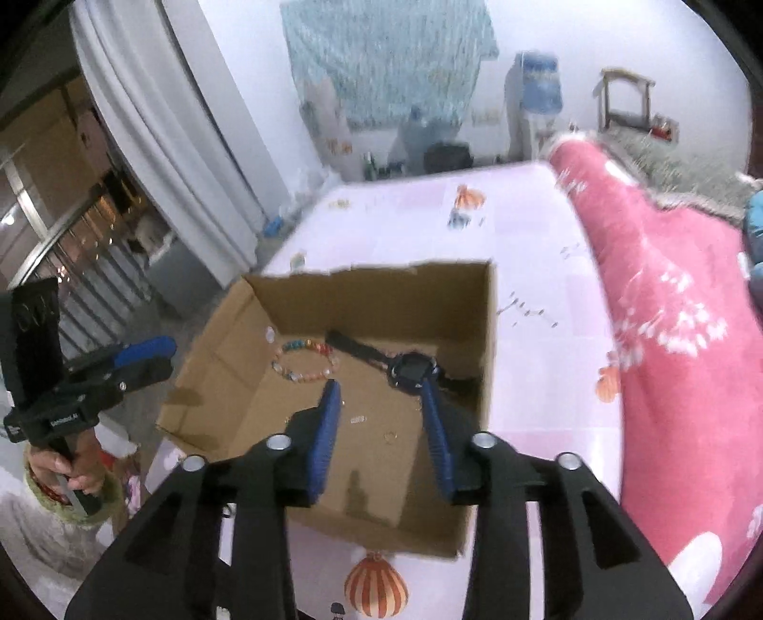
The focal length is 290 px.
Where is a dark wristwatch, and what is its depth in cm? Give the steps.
Location: (409, 369)
Edges: (390, 385), (404, 352)
Size in pixels = sqrt((404 - 390)^2 + (385 - 352)^2) = 36 px
True size ≈ 3.8 cm
Distance from the camera = focal length * true size / size in pixels = 290 * 3.8 / 36 = 30.6 cm
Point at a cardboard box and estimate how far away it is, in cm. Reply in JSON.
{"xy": [382, 502], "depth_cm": 22.9}
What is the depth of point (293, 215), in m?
1.58
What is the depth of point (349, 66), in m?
1.35
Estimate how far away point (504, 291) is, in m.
0.34
